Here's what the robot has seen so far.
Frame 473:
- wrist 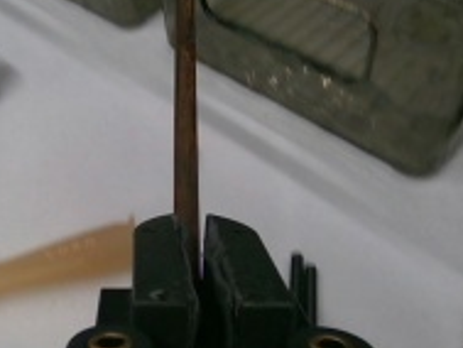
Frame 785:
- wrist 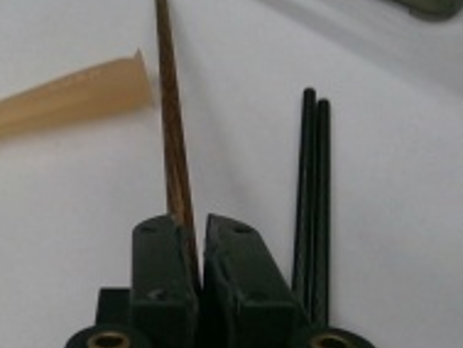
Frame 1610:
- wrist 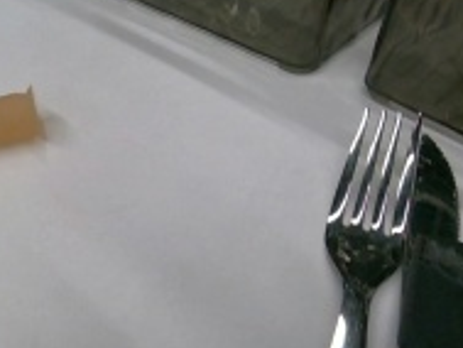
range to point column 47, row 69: 24.0 cm
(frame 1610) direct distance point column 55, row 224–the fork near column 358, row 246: 10.0 cm
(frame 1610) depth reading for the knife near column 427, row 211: 18.6 cm
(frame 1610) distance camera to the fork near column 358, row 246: 17.5 cm
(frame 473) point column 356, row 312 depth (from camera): 19.0 cm
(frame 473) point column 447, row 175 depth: 22.7 cm
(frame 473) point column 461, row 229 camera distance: 21.1 cm
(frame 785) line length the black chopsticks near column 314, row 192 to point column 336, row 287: 3.3 cm
